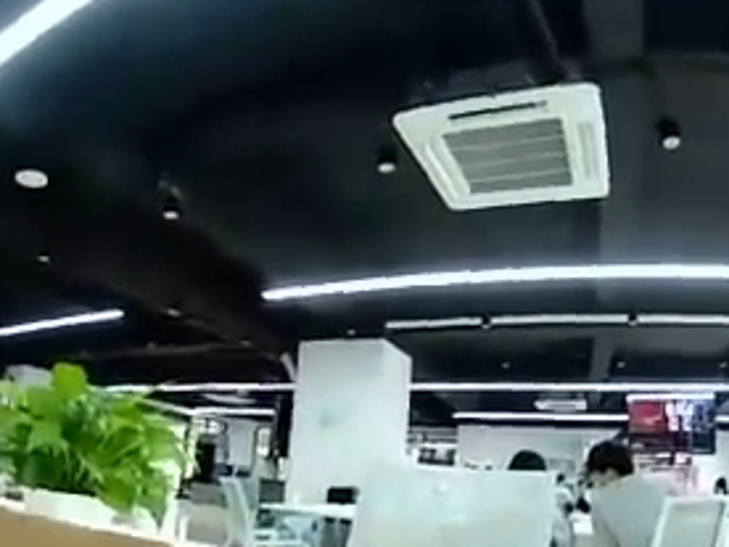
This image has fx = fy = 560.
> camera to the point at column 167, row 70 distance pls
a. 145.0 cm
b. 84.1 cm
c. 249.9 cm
c
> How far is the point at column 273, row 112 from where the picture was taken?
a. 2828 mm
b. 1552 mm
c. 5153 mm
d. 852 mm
a
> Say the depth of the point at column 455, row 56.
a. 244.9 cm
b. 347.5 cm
a
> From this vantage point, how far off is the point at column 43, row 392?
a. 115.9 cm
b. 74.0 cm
b
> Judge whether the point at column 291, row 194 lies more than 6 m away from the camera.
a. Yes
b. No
b
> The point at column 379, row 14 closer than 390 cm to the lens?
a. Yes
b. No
a
